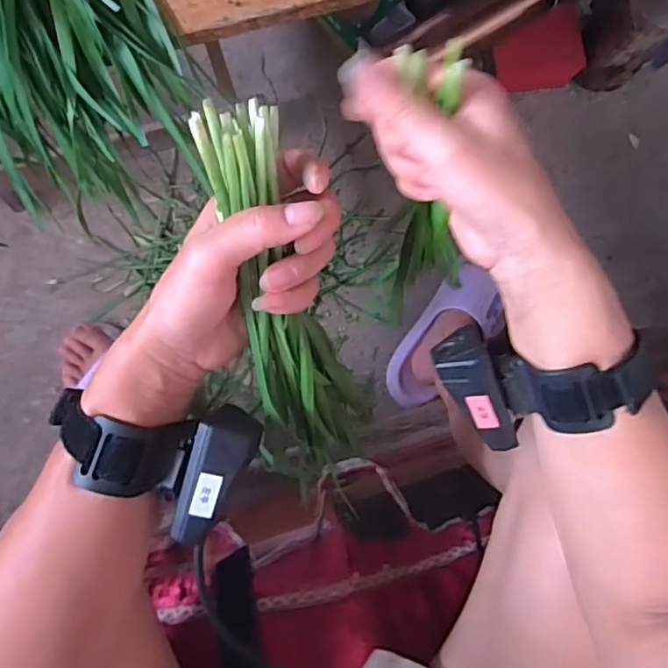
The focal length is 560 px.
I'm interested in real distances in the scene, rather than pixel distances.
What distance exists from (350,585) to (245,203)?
388mm

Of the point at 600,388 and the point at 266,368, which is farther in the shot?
the point at 266,368

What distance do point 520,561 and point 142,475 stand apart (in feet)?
0.88

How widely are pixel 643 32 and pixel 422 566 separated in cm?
68.8

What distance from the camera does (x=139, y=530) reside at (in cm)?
33.2

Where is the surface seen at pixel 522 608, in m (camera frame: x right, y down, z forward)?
(0.130, 0.181, 0.423)

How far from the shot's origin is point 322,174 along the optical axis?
0.27 meters

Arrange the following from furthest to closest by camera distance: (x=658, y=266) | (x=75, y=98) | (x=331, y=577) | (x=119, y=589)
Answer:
(x=658, y=266) → (x=331, y=577) → (x=119, y=589) → (x=75, y=98)

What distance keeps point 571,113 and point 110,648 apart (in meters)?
0.85

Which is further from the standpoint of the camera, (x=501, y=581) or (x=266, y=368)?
(x=501, y=581)

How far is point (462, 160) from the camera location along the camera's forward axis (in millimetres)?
238

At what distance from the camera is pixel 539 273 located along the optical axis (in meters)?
0.26

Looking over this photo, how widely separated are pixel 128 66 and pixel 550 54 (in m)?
0.74

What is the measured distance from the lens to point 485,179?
24.0 centimetres

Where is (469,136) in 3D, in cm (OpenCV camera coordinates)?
(6.3, -9.3, 24.5)

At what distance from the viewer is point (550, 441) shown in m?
0.32

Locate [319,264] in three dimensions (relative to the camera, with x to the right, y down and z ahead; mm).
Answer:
(-7, -39, 289)

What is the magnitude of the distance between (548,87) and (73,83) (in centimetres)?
76.9

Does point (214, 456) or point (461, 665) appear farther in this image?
point (461, 665)

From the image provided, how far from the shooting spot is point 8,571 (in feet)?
1.02

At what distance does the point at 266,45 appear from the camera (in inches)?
32.19

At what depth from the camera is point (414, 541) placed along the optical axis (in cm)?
61.4

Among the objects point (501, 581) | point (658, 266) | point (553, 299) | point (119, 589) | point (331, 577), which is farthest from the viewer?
point (658, 266)
